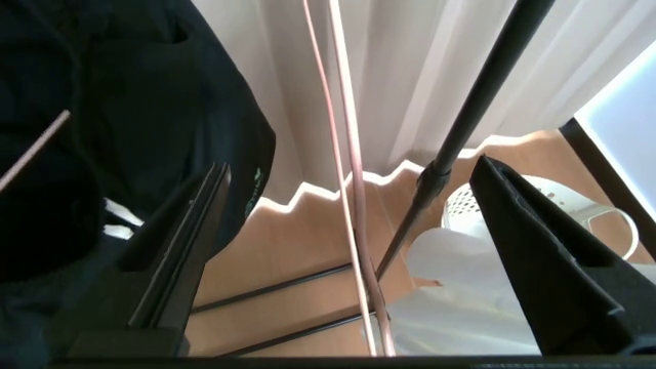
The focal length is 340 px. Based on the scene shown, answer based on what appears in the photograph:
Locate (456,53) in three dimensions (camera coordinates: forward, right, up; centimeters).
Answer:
(82.9, 32.4, 32.0)

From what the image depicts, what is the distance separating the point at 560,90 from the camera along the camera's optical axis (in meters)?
1.095

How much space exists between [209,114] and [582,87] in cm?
125.2

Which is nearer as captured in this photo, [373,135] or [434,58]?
[434,58]

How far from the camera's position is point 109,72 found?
0.883ft

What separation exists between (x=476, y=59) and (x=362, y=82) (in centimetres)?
30.6

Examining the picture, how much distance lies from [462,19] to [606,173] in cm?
95.8

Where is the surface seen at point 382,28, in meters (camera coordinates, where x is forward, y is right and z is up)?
(0.705, 0.120, 0.326)

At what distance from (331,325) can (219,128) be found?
0.897 metres

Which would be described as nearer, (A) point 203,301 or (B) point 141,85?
(B) point 141,85

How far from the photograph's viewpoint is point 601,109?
121.2 cm

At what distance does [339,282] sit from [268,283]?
252mm

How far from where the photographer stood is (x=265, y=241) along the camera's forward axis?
1.241 m

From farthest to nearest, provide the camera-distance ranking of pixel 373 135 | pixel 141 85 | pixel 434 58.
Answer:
1. pixel 373 135
2. pixel 434 58
3. pixel 141 85

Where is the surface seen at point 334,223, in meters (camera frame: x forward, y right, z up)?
(1.273, 0.032, -0.157)

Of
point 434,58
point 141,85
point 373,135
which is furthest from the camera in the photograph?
point 373,135

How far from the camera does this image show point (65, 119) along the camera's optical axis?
0.258 m

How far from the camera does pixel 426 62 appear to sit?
2.721 ft

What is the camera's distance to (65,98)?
0.259 meters

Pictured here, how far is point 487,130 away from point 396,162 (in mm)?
347

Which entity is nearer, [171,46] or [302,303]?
[171,46]

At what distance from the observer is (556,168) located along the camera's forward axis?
4.256 feet

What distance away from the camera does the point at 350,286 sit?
1164 millimetres
